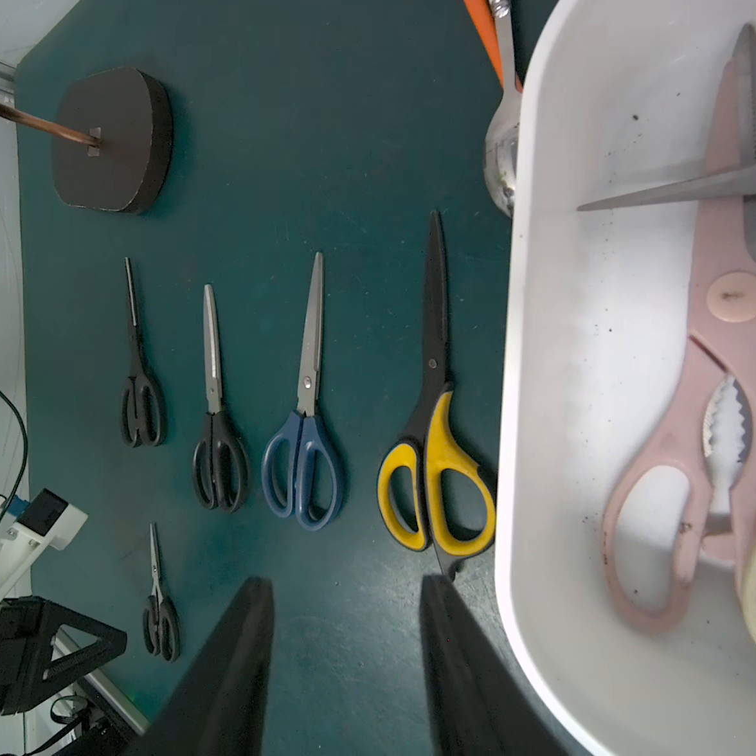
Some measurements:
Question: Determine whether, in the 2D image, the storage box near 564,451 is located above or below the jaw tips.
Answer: Above.

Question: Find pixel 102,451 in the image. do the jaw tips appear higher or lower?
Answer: Lower.

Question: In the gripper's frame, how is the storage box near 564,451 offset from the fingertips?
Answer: Right: 3.7 inches, down: 1.0 inches, forward: 3.4 inches.

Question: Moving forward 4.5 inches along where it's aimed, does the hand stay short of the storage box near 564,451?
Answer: No.

